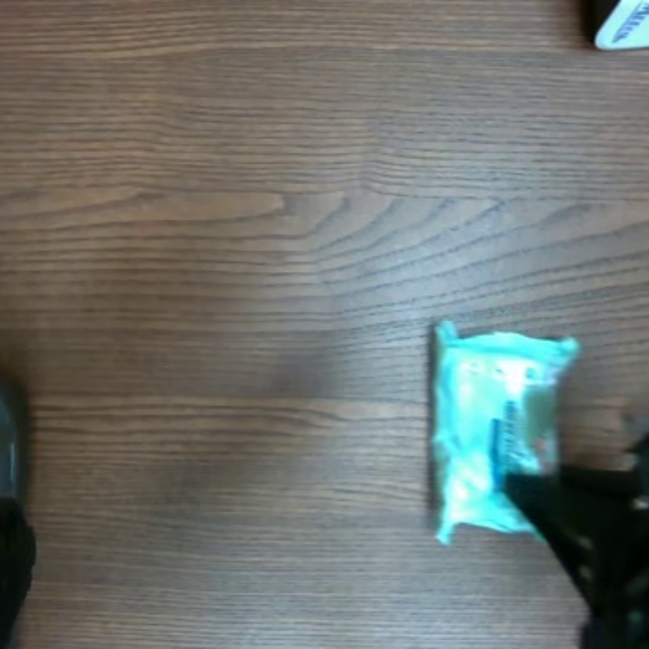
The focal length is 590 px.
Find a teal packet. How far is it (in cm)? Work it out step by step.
Location: (498, 368)
Edge pixels: (498, 529), (507, 335)
Apparent size = √((507 − 498)² + (529 − 335)²) = 194 px
Actual size ≈ 11.6 cm
Depth = focal length × actual size ÷ apparent size = 590 × 11.6 ÷ 194 = 35.3 cm
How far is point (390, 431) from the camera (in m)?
0.36
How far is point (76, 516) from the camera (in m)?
0.35
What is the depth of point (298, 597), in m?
0.36
